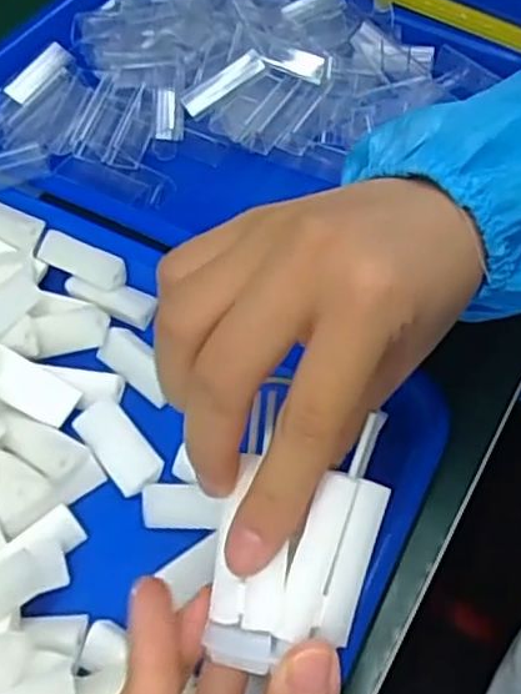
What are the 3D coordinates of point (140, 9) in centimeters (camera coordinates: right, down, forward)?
(-8.1, -22.9, 49.2)

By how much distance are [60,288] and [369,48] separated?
0.785 feet

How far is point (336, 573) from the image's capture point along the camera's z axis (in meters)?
0.231

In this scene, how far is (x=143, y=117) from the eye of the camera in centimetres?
46.7

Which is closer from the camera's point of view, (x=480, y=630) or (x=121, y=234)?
(x=121, y=234)

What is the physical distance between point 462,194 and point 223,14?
283mm

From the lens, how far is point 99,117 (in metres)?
0.471

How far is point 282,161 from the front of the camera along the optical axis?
18.03 inches

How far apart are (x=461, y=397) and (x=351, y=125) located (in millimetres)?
189

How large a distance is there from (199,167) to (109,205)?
0.237ft

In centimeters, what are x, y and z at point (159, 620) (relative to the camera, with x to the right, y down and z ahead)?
(-2.7, 7.7, 24.4)

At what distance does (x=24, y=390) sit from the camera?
0.378 meters

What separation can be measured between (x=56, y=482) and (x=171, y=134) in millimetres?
216

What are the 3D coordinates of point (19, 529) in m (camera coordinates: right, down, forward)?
(-0.099, 0.073, 0.355)

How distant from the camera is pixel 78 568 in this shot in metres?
0.356

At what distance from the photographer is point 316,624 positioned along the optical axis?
0.748 feet

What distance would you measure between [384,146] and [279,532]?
14.9 cm

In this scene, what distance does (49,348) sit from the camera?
15.55 inches

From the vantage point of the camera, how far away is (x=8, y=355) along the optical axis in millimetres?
379
